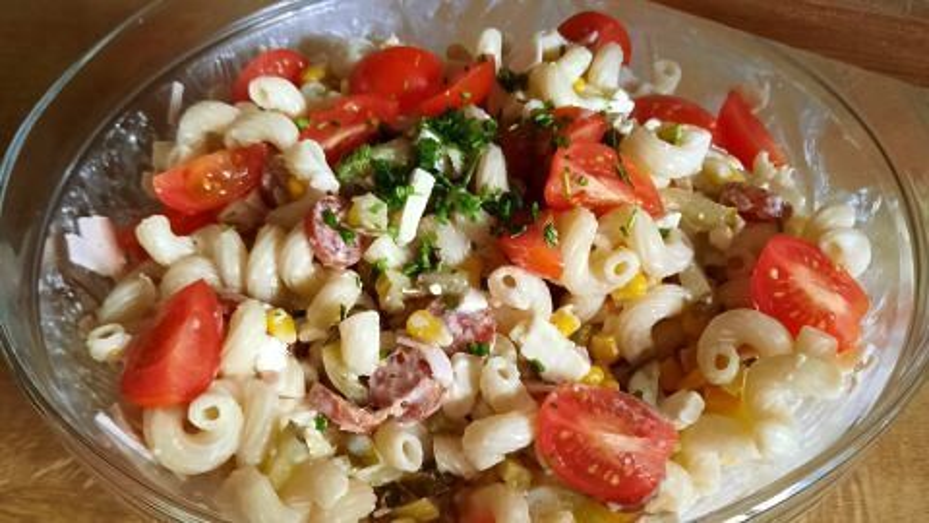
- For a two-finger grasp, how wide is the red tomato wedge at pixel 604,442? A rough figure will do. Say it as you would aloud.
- one inch
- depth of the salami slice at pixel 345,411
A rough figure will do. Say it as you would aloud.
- sixteen inches
